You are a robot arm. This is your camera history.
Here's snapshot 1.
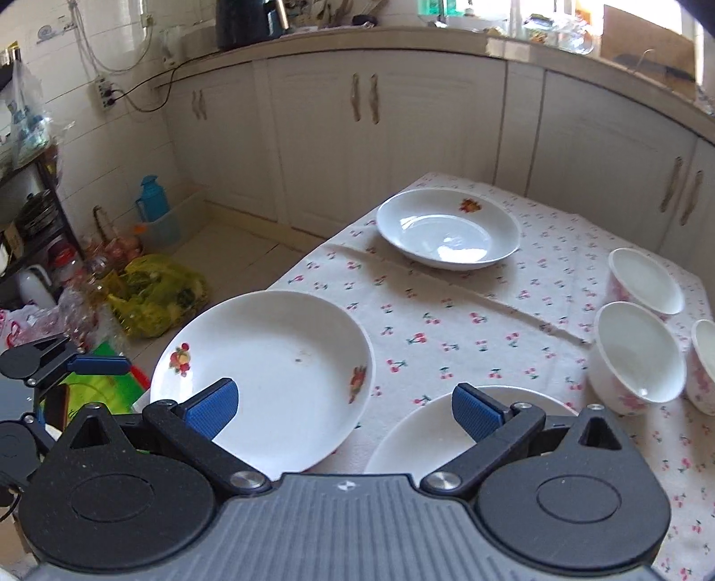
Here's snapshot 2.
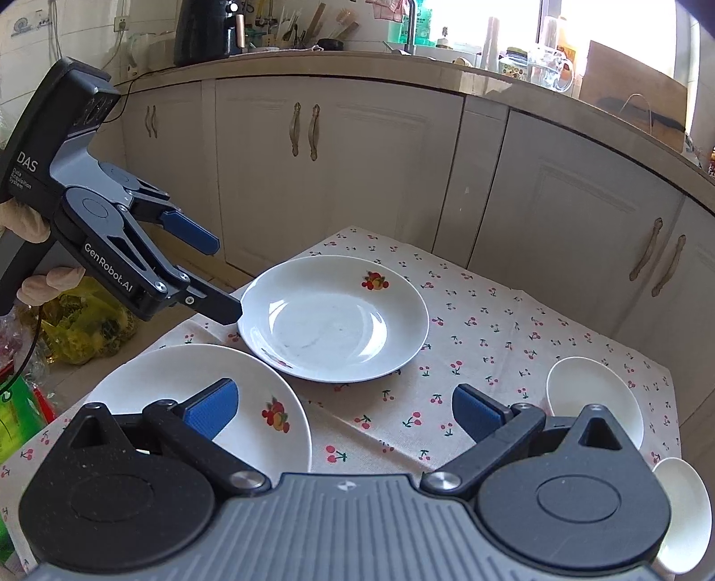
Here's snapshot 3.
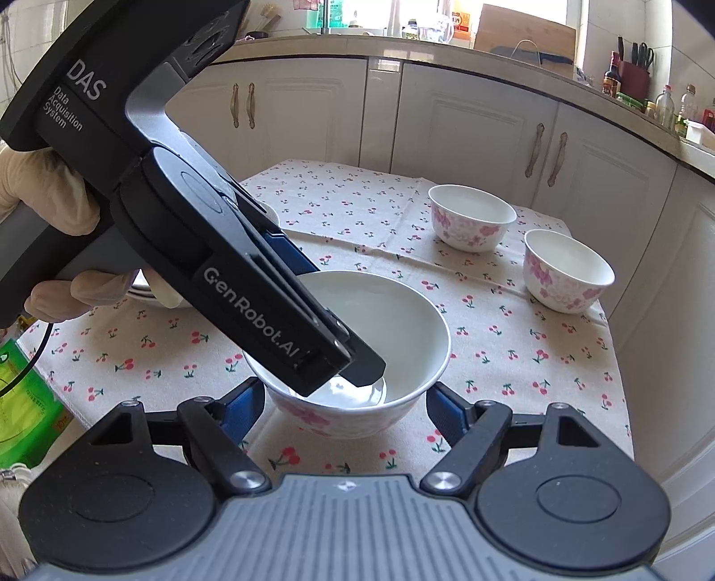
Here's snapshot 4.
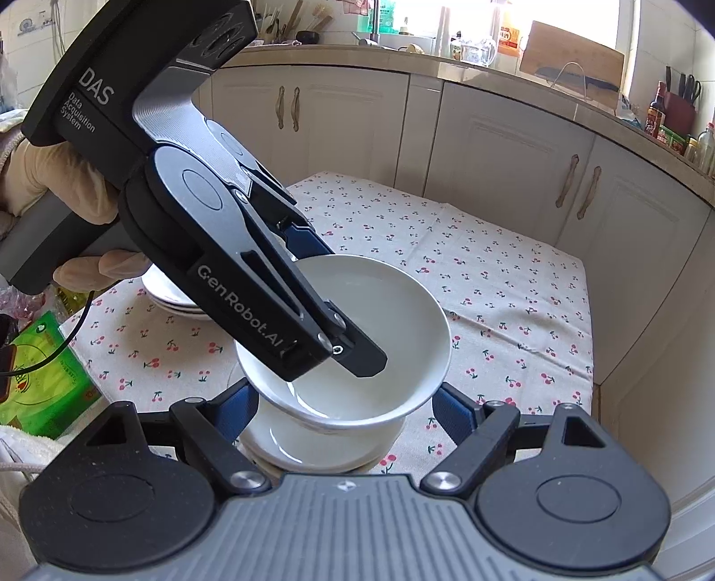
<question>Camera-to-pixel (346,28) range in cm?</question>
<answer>Roughly 101.3 cm from the viewpoint.</answer>
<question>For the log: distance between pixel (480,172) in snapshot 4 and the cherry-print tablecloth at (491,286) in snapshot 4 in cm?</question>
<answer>I get 45.6 cm.</answer>
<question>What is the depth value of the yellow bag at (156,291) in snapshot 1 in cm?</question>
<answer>Depth: 101.3 cm.</answer>
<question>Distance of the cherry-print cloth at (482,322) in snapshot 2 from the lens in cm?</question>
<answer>It's 36.1 cm away.</answer>
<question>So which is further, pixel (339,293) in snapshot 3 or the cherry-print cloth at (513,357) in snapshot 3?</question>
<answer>The cherry-print cloth at (513,357) in snapshot 3 is the more distant one.</answer>
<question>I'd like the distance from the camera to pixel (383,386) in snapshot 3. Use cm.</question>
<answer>The camera is 17.6 cm from pixel (383,386) in snapshot 3.</answer>
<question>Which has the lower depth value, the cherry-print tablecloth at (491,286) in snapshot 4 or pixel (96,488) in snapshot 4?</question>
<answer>Pixel (96,488) in snapshot 4 is closest.</answer>
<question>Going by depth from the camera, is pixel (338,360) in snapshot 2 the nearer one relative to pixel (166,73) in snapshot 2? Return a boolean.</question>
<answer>true</answer>
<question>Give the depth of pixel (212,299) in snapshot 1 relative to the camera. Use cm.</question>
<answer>119.8 cm from the camera.</answer>
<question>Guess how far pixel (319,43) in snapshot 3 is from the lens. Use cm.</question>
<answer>Roughly 61.0 cm.</answer>
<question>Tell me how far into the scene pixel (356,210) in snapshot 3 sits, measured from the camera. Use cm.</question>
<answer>I'd estimate 44.3 cm.</answer>
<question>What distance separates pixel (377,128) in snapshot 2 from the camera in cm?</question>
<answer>It's roughly 63.7 cm from the lens.</answer>
